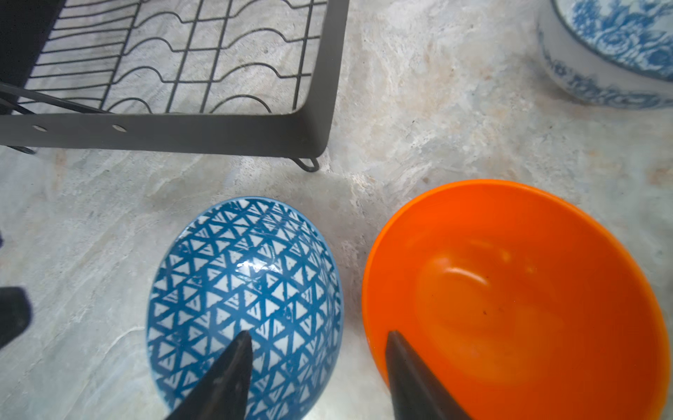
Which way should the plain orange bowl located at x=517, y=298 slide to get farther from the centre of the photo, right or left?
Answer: Right.
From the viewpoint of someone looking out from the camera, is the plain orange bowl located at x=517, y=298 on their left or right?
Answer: Right.
